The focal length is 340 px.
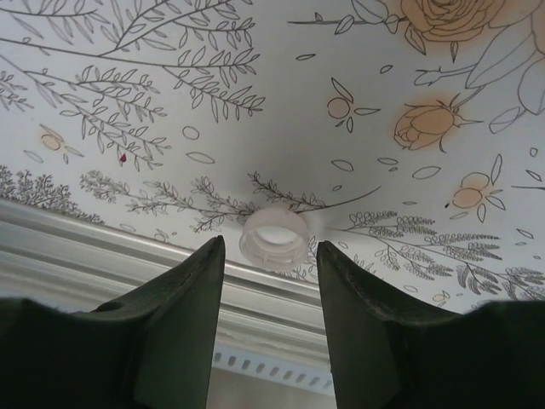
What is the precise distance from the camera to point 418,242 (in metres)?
0.149

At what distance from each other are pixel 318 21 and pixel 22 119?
12.2 centimetres

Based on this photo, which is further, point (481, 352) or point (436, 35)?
point (436, 35)

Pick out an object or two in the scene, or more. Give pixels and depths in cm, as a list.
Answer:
- white cap (272, 237): 15.9 cm

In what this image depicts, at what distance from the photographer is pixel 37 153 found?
14.4 centimetres

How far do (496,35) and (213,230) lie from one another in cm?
12.9

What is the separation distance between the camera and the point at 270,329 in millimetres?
217

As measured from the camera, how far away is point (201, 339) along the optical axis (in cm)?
10.3

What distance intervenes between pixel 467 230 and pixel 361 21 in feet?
0.317

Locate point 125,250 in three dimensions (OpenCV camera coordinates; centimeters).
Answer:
(-8.1, 2.6, 18.2)

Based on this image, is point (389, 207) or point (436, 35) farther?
point (389, 207)

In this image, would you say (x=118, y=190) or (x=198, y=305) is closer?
(x=198, y=305)

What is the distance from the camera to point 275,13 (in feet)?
0.319

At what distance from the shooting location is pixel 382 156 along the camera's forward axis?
0.123m

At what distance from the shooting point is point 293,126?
120 mm

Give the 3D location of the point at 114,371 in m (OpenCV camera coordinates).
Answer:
(-0.026, 0.028, 0.054)

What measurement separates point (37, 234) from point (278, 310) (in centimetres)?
14.2

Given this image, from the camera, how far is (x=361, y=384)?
2.99 inches
